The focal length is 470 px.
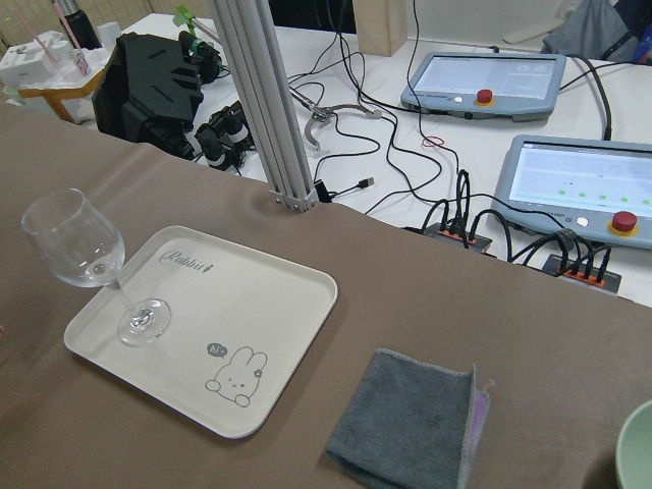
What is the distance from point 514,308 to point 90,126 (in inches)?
43.65

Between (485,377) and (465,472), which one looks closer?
(465,472)

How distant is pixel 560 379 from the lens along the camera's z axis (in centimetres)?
46.4

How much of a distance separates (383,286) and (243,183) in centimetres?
31.1

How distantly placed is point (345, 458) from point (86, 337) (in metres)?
0.375

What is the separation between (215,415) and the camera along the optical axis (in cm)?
50.0

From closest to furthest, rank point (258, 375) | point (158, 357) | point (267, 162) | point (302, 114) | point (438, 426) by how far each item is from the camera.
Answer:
point (438, 426) → point (258, 375) → point (158, 357) → point (267, 162) → point (302, 114)

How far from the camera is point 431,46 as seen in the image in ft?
3.843

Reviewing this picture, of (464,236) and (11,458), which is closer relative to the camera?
(11,458)

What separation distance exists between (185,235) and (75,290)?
169mm

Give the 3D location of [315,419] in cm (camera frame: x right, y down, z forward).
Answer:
(-1.2, 18.0, 48.0)

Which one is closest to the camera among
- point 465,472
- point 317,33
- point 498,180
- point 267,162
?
point 465,472

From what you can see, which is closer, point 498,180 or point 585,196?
point 585,196

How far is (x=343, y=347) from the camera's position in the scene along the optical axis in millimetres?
529

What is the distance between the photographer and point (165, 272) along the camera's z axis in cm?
65.6

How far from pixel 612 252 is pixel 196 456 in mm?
603

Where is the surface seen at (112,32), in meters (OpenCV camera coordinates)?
(-0.550, -0.540, 1.203)

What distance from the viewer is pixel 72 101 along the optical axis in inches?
45.12

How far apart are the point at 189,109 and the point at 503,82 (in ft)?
2.138

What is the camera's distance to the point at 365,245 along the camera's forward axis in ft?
2.054

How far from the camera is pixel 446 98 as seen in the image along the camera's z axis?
3.119ft

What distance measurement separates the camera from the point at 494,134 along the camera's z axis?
89.9cm

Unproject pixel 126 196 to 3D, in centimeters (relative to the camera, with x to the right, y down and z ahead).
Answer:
(-33.8, -7.9, 79.5)
